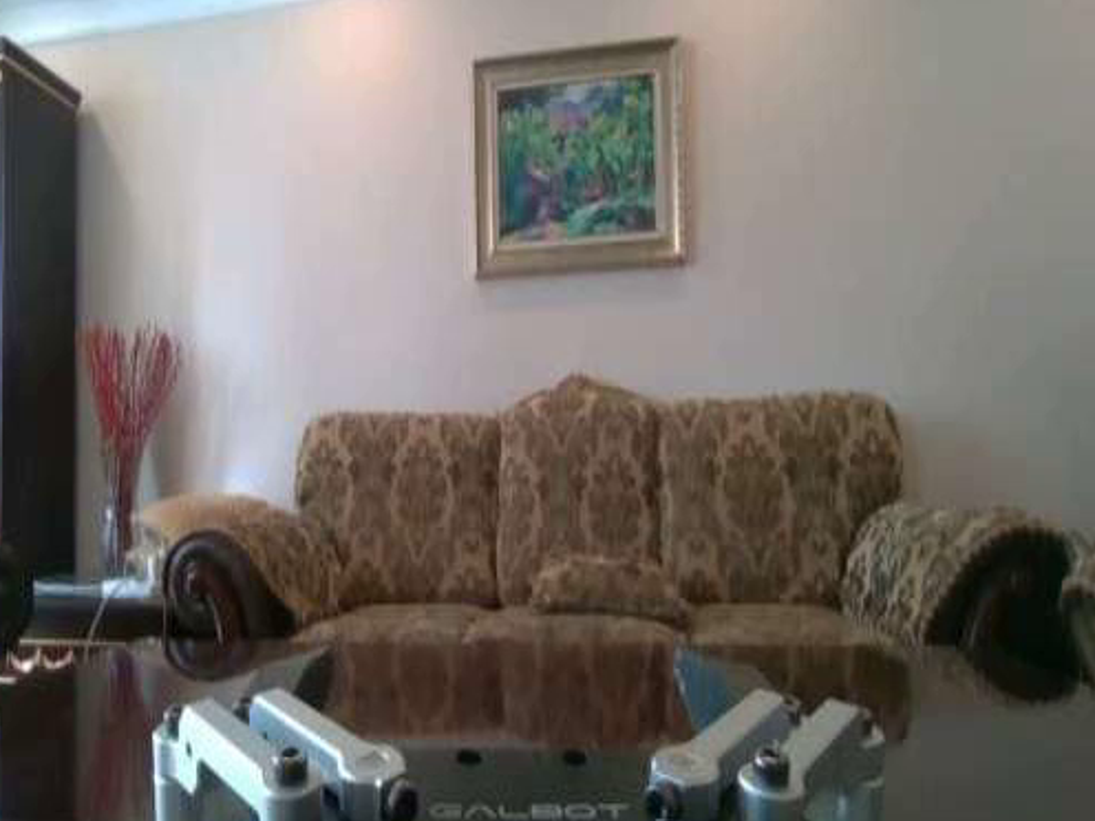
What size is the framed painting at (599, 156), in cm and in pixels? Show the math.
True size ~ 78.6 cm
Edges: (476, 161), (681, 154)
Apparent size = sqrt((681 - 476)**2 + (161 - 154)**2) = 205 px
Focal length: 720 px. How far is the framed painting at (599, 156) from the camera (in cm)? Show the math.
Depth = focal length * true size / apparent size = 720 * 78.6 / 205 = 276.1 cm
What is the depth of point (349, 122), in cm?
296.3
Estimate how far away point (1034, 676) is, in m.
1.118
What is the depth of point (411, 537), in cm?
247.8
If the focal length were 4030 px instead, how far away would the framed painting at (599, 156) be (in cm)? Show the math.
Depth = focal length * true size / apparent size = 4030 * 78.6 / 205 = 1545.2 cm
